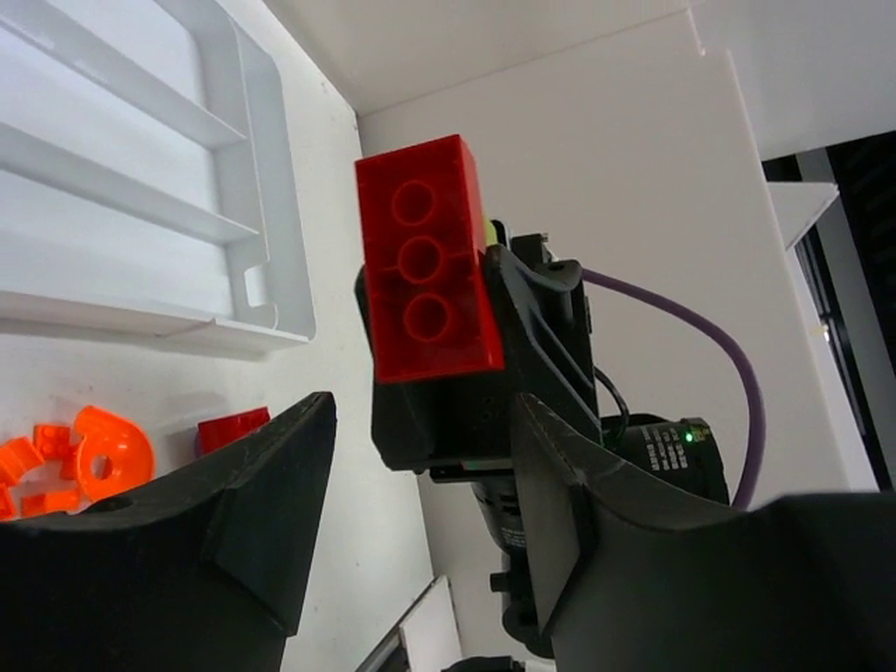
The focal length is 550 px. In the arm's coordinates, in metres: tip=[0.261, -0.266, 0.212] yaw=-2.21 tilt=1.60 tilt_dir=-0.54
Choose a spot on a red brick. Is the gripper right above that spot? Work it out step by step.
Red brick: at (424, 280)
Where the gripper would land: left of the picture
Gap right in the picture ~ -0.024 m (as if seen from straight overhead; perspective puts the point's pixel right of the landing spot)
Gap up in the picture ~ 0.021 m
Picture right, in the arm's axes = (cos(yaw), sin(yaw)) = (cos(-2.21), sin(-2.21)) = (-0.597, -0.803)
Picture up, in the arm's axes = (-sin(yaw), cos(yaw)) = (0.803, -0.597)
Move = gap right * picture right + gap up * picture up = -0.024 * (-0.597, -0.803) + 0.021 * (0.803, -0.597) = (0.031, 0.007) m
Target = tip + move = (0.261, -0.266) + (0.031, 0.007) = (0.292, -0.259) m
Length of the move = sqrt(0.031**2 + 0.007**2) = 0.032 m
Lined up (within 0.02 m)? 0.032 >= 0.02, so no
